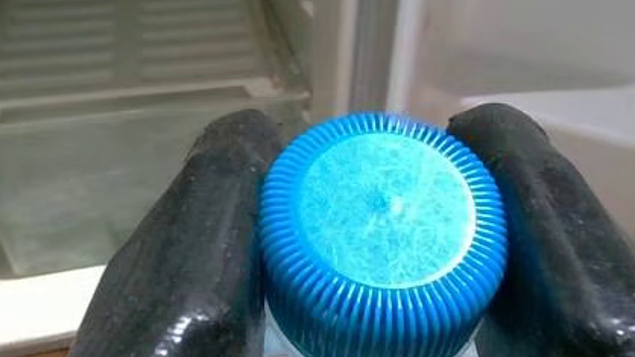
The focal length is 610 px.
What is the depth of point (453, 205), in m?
0.073
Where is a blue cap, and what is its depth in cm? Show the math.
Pixel: (382, 221)
Opposite edges: (262, 249), (505, 249)
Size in pixels = 505 - 262 = 243 px
Actual size ≈ 2.9 cm
Distance = focal length * actual size / size in pixels = 610 * 2.9 / 243 = 7.3 cm
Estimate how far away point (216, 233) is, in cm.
6.6
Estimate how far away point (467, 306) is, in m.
0.068
